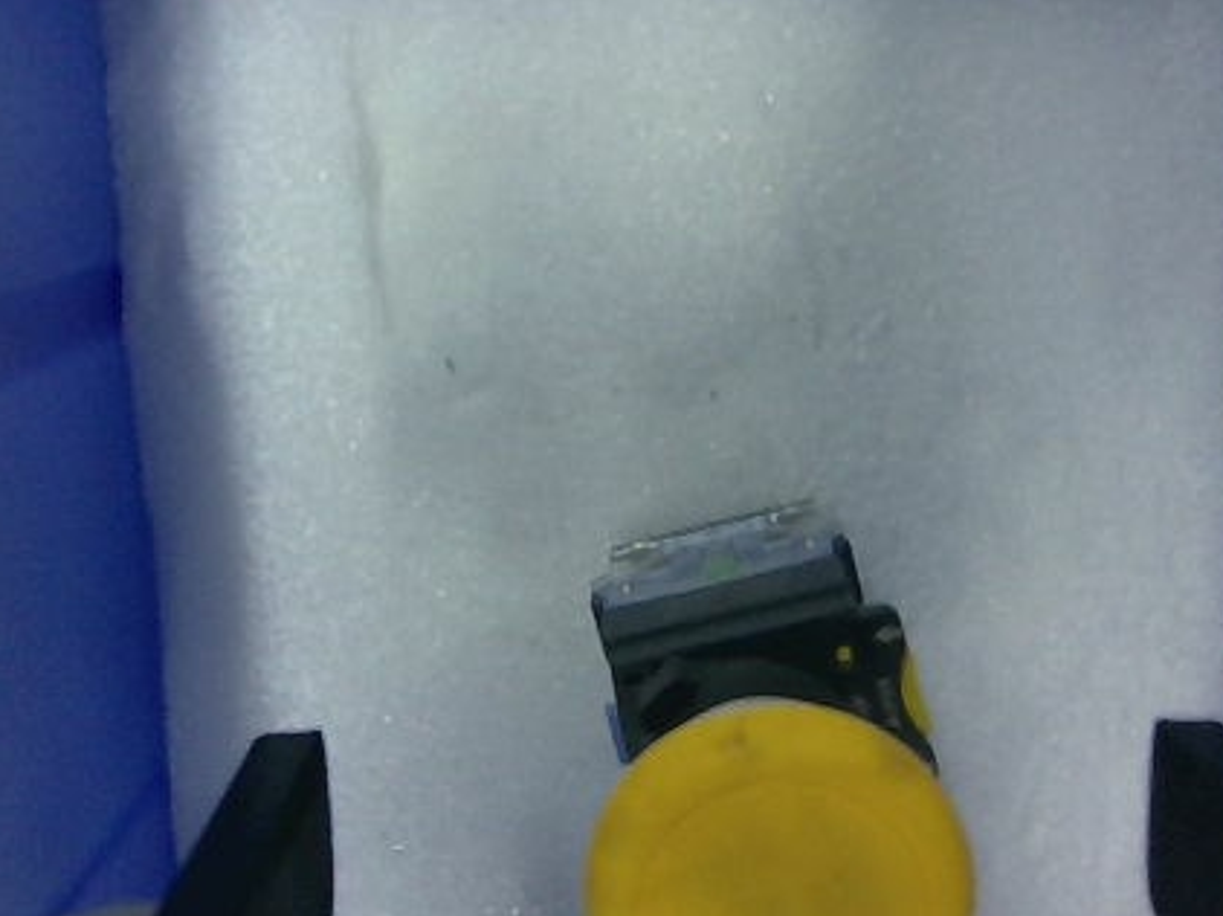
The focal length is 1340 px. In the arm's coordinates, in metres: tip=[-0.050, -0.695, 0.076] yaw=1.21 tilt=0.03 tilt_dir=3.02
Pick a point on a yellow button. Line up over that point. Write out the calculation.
Yellow button: pixel (775, 839)
Going straight down, the gripper lands at: (729, 762)
Offset right in the image ≈ 0.003 m
Offset up in the image ≈ 0.007 m (measured in the arm's xy plane; from this camera angle, the point appears below the landing spot)
Image right, in the arm's axes = (cos(yaw), sin(yaw)) = (cos(1.21), sin(1.21)) = (0.353, 0.936)
Image up, in the arm's axes = (-sin(yaw), cos(yaw)) = (-0.936, 0.353)
Move = offset right × image right + offset up × image up = 0.003 × (0.353, 0.936) + 0.007 × (-0.936, 0.353) = (-0.005, 0.005) m
New position = tip + move = (-0.050, -0.695) + (-0.005, 0.005) = (-0.055, -0.690) m
Distance to move = √((-0.005)² + 0.005²) = 0.007 m
Lined up before moving (within 0.02 m)? 0.007 < 0.02, so yes
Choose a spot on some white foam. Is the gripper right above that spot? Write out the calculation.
White foam: pixel (554, 230)
Going straight down, the gripper lands at: (729, 762)
Offset right in the image ≈ -0.022 m
Offset up in the image ≈ 0.061 m
Image right, in the arm's axes = (cos(yaw), sin(yaw)) = (cos(1.21), sin(1.21)) = (0.353, 0.936)
Image up, in the arm's axes = (-sin(yaw), cos(yaw)) = (-0.936, 0.353)
Move = offset right × image right + offset up × image up = -0.022 × (0.353, 0.936) + 0.061 × (-0.936, 0.353) = (-0.065, 0.001) m
New position = tip + move = (-0.050, -0.695) + (-0.065, 0.001) = (-0.115, -0.694) m
Distance to move = √((-0.065)² + 0.001²) = 0.065 m
Lined up (within 0.02 m)? 0.065 ≥ 0.02, so no
